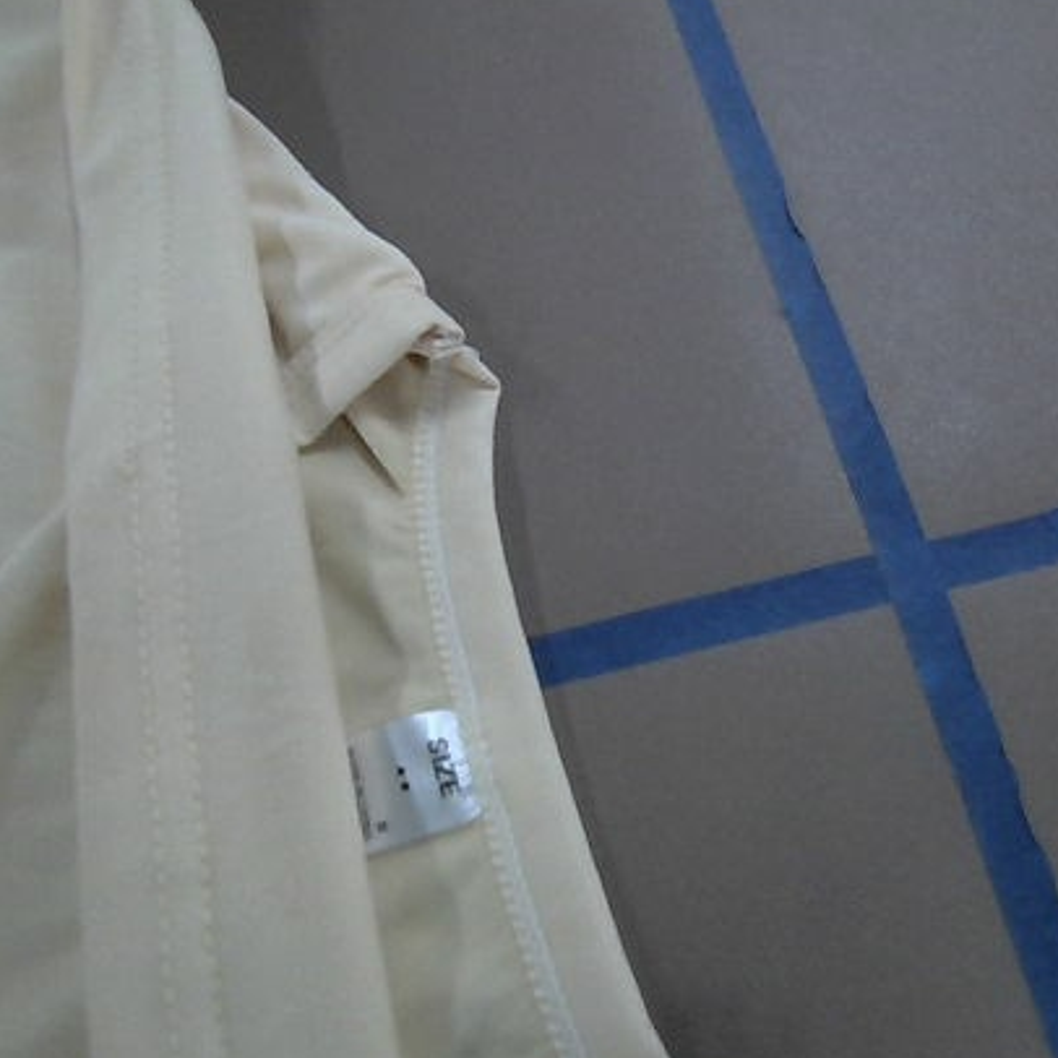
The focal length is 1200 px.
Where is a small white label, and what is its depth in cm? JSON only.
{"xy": [413, 775], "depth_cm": 20.1}
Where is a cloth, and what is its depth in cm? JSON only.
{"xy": [139, 519], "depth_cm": 21.2}
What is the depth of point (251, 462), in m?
0.216
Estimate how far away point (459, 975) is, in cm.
18.9
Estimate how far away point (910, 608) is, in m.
0.215
